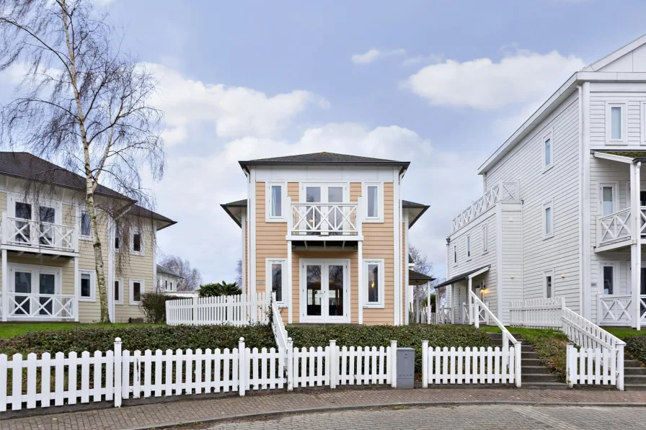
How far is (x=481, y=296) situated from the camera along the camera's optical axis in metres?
29.6

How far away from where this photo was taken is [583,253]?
2009cm

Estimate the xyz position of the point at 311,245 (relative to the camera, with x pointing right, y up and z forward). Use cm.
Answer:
(-39, -105, 2097)

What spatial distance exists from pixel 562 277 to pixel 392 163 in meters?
7.44

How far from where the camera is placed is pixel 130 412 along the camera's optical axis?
32.2 feet

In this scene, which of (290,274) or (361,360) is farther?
(290,274)

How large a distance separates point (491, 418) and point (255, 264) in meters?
12.4

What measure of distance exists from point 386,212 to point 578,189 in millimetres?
6559

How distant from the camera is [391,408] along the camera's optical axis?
10.7 metres

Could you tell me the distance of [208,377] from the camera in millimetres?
10914

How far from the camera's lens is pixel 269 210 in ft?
70.7

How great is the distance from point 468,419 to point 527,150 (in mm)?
18905

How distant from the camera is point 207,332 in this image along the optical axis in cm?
1362

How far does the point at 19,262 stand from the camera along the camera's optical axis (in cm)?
2423

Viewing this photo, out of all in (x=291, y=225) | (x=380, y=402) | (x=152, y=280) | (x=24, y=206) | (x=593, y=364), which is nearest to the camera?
(x=380, y=402)

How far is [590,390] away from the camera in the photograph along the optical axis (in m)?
13.0

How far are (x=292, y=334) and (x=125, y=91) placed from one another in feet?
34.8

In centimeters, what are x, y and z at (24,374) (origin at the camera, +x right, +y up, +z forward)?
(-525, -281, 1066)

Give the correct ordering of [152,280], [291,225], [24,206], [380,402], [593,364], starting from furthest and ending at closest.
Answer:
[152,280] > [24,206] > [291,225] > [593,364] > [380,402]

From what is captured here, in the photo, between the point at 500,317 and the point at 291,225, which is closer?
the point at 291,225

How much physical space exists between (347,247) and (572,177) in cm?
827

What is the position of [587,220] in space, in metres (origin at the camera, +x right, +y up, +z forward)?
(8.82, -0.19, 20.16)

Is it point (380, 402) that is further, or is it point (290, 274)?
point (290, 274)
